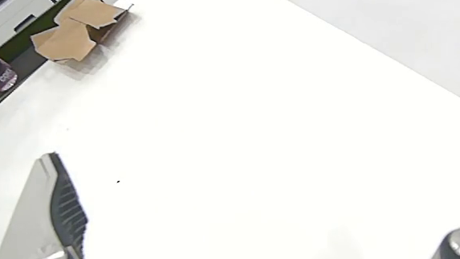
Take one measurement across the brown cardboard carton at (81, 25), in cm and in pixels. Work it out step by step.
Real size ~ 13.3 cm
Opposite edges: (47, 57), (105, 3)
Apparent size = sqrt((105 - 47)**2 + (57 - 3)**2) = 79 px
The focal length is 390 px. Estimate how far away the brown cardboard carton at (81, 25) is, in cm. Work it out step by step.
Distance from the camera = focal length * real size / apparent size = 390 * 13.3 / 79 = 65.7 cm
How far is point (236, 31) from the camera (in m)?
0.511
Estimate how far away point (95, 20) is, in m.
0.639
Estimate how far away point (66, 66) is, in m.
0.642
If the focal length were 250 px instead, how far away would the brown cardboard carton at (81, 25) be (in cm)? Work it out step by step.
Distance from the camera = focal length * real size / apparent size = 250 * 13.3 / 79 = 42.1 cm
